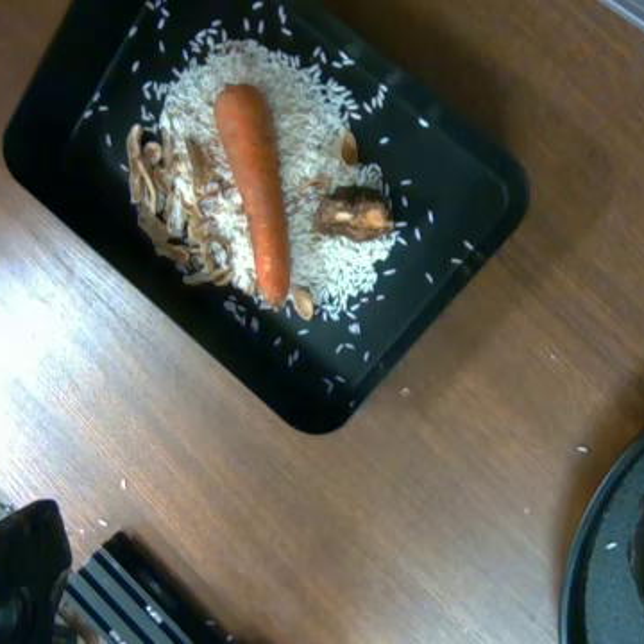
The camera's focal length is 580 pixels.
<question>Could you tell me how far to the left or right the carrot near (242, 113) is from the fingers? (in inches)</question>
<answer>left: 2.4 inches</answer>
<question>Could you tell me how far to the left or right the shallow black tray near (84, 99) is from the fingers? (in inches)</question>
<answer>left: 6.8 inches</answer>
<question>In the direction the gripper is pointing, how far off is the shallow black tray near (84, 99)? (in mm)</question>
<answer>roughly 324 millimeters</answer>
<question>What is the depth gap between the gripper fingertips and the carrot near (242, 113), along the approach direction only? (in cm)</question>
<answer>roughly 26.6 centimeters</answer>
